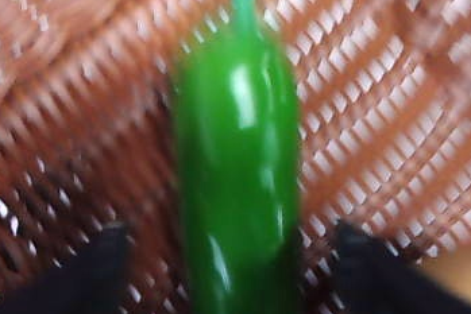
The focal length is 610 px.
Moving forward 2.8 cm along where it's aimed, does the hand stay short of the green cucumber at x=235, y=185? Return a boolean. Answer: true
